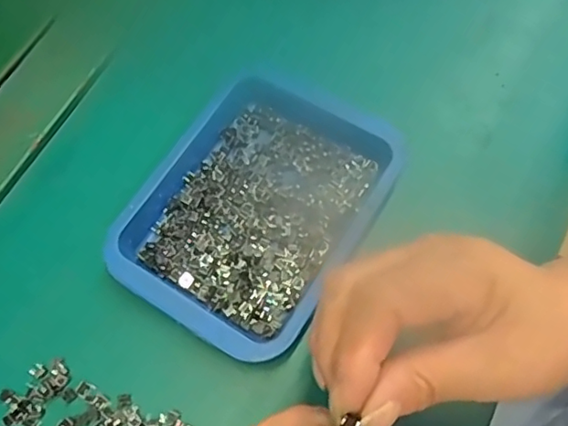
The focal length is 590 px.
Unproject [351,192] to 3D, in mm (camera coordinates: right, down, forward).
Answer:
(39, -12, 342)

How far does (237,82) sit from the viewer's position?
0.371 m

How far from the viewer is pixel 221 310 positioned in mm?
317

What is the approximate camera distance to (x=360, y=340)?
0.202 m

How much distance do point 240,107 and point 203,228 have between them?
84 millimetres

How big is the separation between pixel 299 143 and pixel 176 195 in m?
0.080

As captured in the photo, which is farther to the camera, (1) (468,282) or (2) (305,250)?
(2) (305,250)

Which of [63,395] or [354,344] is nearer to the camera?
[354,344]

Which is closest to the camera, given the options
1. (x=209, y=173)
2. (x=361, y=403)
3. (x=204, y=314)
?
(x=361, y=403)

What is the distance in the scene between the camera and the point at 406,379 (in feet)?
0.672

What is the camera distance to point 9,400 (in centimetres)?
30.4

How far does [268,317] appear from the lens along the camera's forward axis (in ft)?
1.038

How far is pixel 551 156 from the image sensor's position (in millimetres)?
361

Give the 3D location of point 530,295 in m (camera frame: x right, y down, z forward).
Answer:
(0.089, 0.030, 0.216)

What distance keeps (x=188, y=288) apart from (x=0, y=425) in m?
0.120

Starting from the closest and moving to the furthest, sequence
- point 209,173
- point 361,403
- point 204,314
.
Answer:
point 361,403 → point 204,314 → point 209,173

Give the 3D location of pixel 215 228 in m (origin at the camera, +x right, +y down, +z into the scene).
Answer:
(-0.039, 0.009, 0.336)

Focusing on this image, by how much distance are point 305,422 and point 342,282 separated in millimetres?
52

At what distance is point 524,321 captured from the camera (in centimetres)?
21.5

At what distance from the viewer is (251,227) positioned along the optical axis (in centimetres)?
33.5

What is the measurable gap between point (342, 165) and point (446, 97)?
0.089m

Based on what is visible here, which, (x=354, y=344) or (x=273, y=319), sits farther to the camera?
(x=273, y=319)

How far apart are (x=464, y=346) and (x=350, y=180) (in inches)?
5.98
